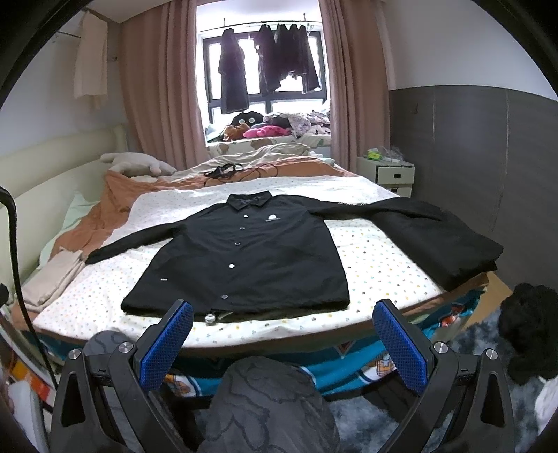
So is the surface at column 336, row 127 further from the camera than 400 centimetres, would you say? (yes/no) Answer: no
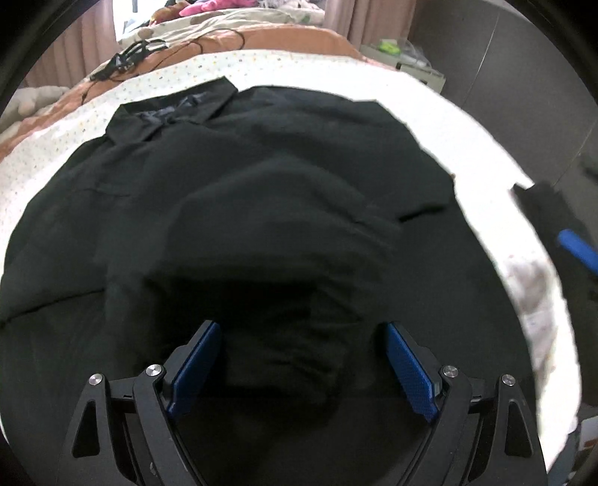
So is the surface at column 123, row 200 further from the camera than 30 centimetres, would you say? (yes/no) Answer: no
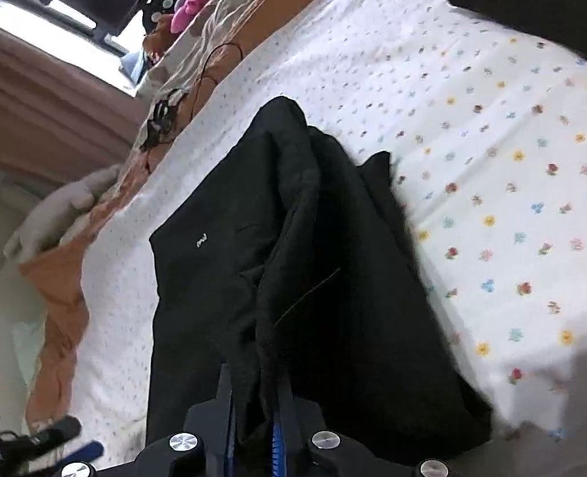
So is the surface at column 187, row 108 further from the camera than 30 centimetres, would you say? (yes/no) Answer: yes
